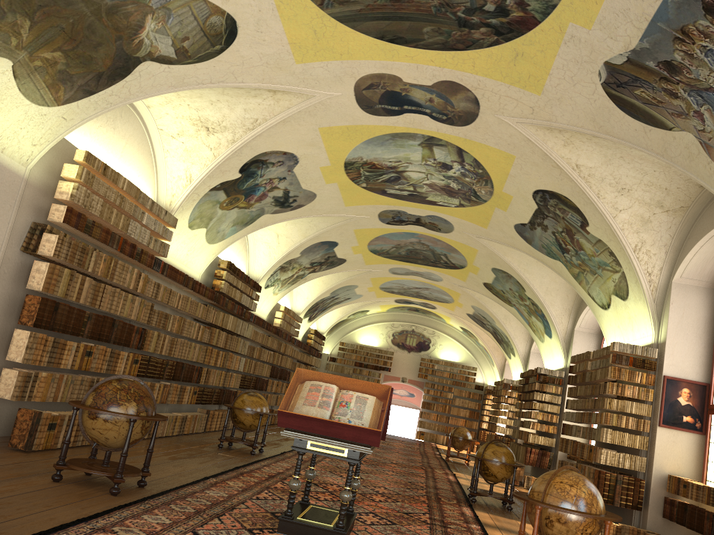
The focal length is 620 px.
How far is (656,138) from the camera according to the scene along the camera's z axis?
9338 millimetres

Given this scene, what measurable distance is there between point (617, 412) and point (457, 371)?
23139 mm

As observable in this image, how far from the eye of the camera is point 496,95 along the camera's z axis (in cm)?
1092

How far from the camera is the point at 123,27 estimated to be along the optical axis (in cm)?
887

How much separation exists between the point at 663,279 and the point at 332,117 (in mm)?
7604

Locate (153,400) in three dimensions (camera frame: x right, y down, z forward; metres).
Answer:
(-2.77, 1.63, 8.39)

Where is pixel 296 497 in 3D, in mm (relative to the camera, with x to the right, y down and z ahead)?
(-962, 3468, 9864)

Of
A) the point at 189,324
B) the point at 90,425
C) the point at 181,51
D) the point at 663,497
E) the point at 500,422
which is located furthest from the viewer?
the point at 500,422

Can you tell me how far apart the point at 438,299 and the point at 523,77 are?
22.3 meters

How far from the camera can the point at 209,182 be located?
556 inches

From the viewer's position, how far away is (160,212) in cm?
1291

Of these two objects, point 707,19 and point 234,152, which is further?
point 234,152

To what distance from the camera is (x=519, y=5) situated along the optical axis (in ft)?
27.8

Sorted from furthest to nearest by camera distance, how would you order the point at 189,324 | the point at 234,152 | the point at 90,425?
the point at 189,324 > the point at 234,152 > the point at 90,425

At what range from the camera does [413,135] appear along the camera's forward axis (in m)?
13.5

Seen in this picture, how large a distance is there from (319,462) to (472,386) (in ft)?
75.3

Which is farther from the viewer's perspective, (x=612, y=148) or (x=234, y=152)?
(x=234, y=152)

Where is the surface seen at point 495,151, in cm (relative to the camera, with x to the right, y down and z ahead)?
(292, -271, 1302)

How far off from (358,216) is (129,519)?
14009 mm

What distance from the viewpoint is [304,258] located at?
74.7 feet

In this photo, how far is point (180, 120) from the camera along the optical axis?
508 inches

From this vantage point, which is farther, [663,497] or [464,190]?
[464,190]

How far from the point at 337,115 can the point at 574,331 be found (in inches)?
461
